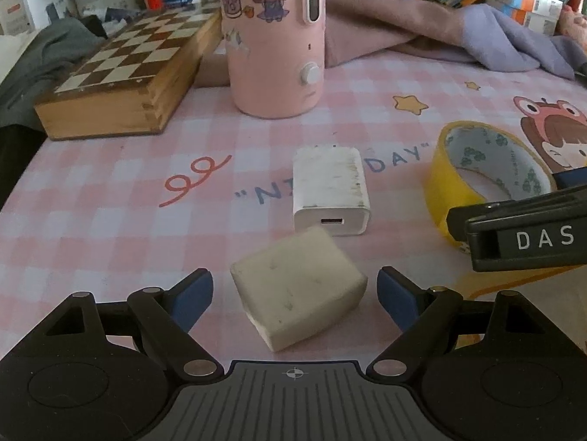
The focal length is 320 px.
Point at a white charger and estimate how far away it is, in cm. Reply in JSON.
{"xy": [330, 195], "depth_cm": 17.9}
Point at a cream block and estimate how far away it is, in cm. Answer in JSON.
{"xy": [300, 290], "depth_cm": 13.8}
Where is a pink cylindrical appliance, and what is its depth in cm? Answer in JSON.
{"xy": [273, 25], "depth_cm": 21.0}
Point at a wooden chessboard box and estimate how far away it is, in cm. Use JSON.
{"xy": [130, 69], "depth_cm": 25.4}
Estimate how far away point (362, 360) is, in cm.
14.0
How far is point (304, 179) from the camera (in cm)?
18.7
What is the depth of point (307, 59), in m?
0.24
